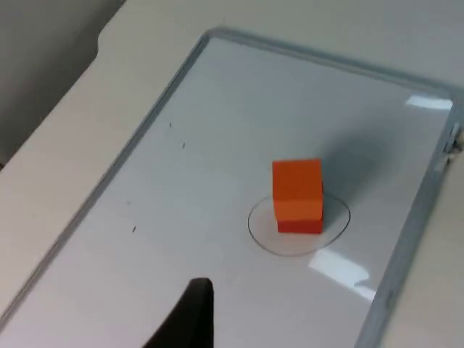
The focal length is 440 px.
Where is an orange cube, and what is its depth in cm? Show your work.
Position in the image: (297, 179)
Edge pixels: (272, 196), (322, 196)
Size in pixels = 322 - 272 = 50 px
True size ≈ 4.9 cm
Distance = focal length × true size / size in pixels = 440 × 4.9 / 50 = 43.1 cm
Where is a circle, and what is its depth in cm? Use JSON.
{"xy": [280, 244], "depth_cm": 51.5}
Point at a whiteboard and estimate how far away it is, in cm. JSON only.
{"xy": [177, 214], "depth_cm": 55.9}
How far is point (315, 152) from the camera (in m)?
0.57
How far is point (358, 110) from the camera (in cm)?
59.1
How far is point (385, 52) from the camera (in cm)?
63.5
